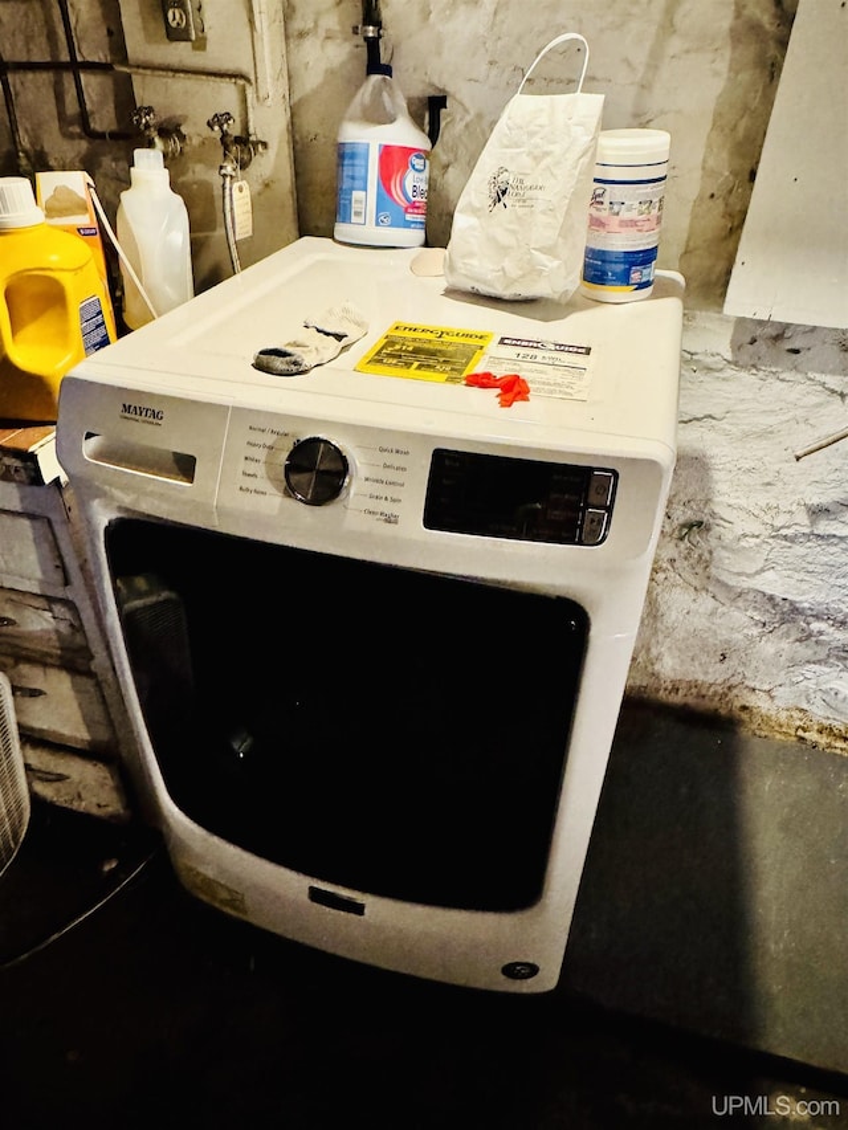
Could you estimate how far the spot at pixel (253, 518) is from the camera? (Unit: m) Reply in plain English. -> About 1.24 metres from the camera.
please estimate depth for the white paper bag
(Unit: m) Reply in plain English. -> Roughly 1.45 metres from the viewpoint.
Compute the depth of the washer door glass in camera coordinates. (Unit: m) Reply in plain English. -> It's about 1.41 metres away.
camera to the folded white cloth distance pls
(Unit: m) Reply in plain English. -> Its depth is about 1.35 metres.
